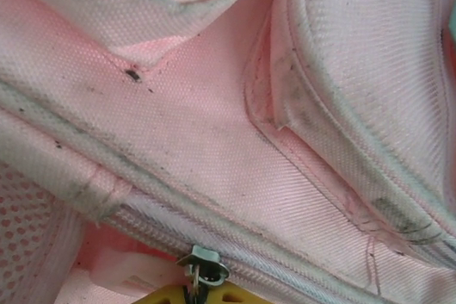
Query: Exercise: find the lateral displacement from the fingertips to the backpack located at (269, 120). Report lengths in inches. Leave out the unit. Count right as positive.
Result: 0.8
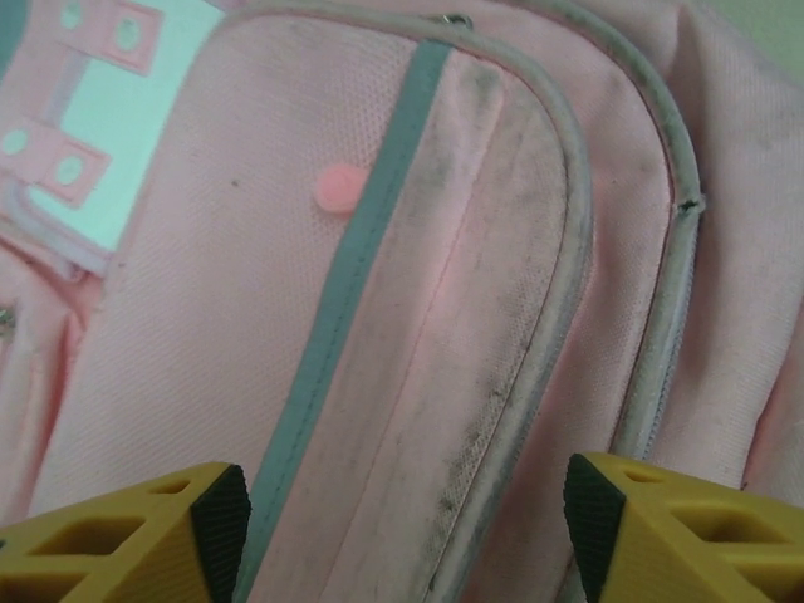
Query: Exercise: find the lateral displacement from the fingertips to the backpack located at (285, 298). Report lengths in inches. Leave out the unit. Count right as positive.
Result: -1.4
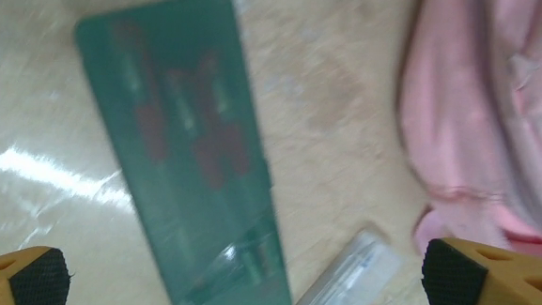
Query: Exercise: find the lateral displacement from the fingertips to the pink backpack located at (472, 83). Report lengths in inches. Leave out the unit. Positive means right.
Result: 5.2
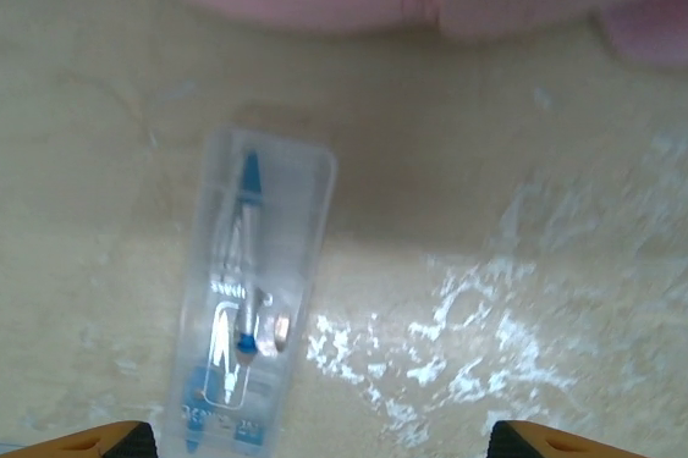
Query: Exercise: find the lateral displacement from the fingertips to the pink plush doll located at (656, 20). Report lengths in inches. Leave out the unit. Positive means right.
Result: 3.8
